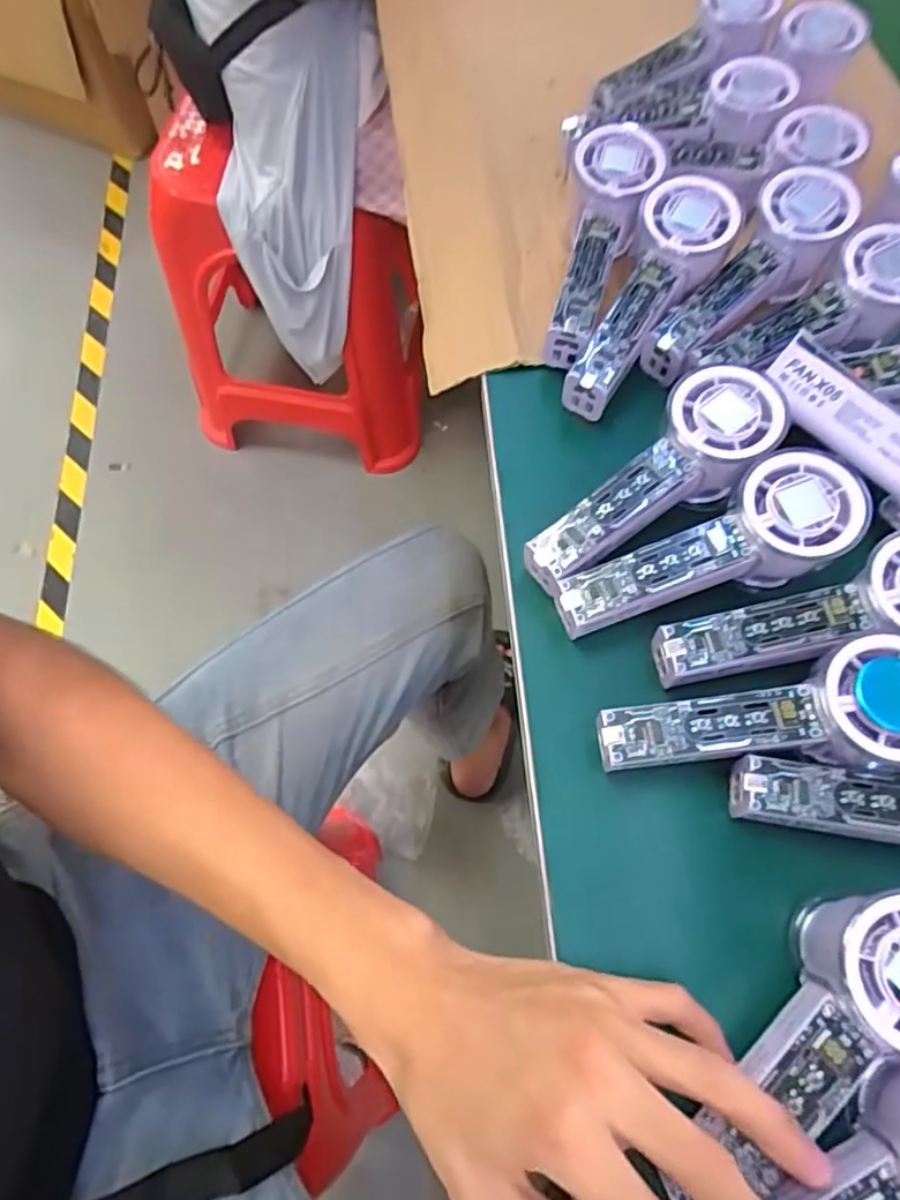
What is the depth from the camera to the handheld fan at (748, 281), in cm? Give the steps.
Opposite edges: (839, 172), (658, 381)
True size across the view ≈ 16.6 cm
Size in pixels = √((839 − 658)² + (381 − 172)²) = 276 px
Focal length ≈ 700 px
Depth = focal length × true size ÷ size in pixels = 700 × 16.6 ÷ 276 = 42.1 cm
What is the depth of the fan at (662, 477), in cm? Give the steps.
Opposite edges: (541, 588), (765, 376)
True size across the view ≈ 15.9 cm
Size in pixels = √((765 − 541)² + (588 − 376)²) = 308 px
Depth = focal length × true size ÷ size in pixels = 700 × 15.9 ÷ 308 = 36.1 cm
